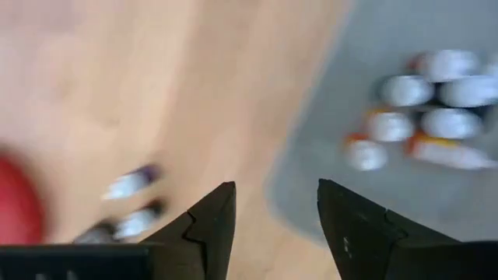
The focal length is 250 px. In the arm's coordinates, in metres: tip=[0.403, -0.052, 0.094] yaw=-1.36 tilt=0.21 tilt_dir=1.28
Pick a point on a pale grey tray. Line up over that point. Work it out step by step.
Pale grey tray: at (443, 197)
Spot straight below the gripper: (287, 137)
Error right in the picture ≈ 0.117 m
Error up in the picture ≈ -0.040 m
Picture right, in the arm's axes = (cos(yaw), sin(yaw)) = (cos(-1.36), sin(-1.36)) = (0.209, -0.978)
Picture up, in the arm's axes = (-sin(yaw), cos(yaw)) = (0.978, 0.209)
Move = error right × picture right + error up × picture up = 0.117 × (0.209, -0.978) + (-0.040) × (0.978, 0.209) = (-0.015, -0.123) m
Goal = tip + move = (0.403, -0.052) + (-0.015, -0.123) = (0.388, -0.175) m
Length of the move = √((-0.015)² + (-0.123)²) = 0.124 m
Lined up already (within 0.02 m)? 0.124 ≥ 0.02, so no
